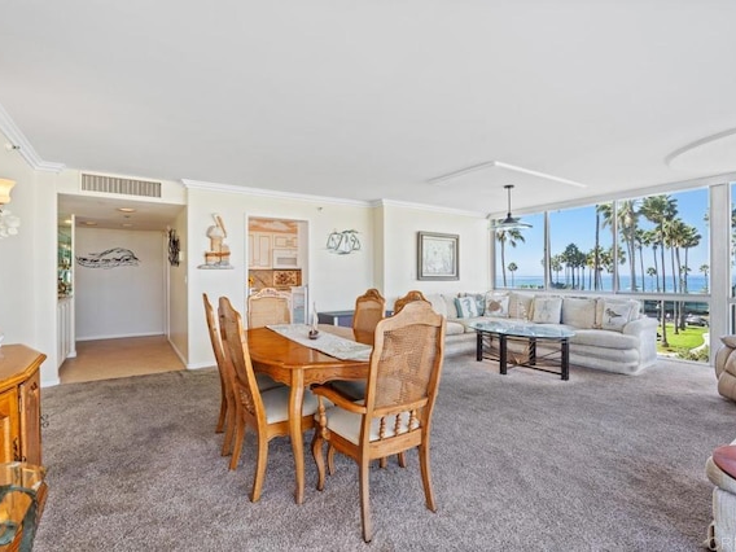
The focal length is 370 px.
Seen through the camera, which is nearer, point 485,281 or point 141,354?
point 141,354

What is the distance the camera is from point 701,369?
4.85 m

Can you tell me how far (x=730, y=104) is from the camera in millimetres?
2787

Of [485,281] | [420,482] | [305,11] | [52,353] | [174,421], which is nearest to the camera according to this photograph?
[305,11]

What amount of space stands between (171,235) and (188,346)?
7.28ft

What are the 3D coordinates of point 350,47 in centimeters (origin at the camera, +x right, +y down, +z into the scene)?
(-10, -125, 204)

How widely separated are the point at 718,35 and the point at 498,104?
115 centimetres

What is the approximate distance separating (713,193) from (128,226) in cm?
915

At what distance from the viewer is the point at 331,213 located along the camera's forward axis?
6.00m

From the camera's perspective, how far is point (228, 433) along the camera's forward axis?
2.49 meters

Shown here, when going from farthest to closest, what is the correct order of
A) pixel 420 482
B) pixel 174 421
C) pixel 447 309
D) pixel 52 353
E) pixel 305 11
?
1. pixel 447 309
2. pixel 52 353
3. pixel 174 421
4. pixel 420 482
5. pixel 305 11

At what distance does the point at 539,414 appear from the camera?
10.9 feet

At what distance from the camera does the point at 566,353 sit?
446 centimetres

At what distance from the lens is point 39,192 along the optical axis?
3.94 meters

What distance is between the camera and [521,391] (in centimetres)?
393

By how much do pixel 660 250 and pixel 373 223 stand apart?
4284 millimetres

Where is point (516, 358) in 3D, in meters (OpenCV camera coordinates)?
(2.09, 1.16, 5.35)

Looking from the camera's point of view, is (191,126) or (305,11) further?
(191,126)

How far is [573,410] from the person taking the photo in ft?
11.2

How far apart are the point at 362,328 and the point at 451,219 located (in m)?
4.41

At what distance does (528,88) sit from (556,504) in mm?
2515

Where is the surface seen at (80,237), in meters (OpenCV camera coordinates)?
(-5.54, -0.74, 7.02)

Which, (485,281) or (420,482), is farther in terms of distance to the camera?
(485,281)
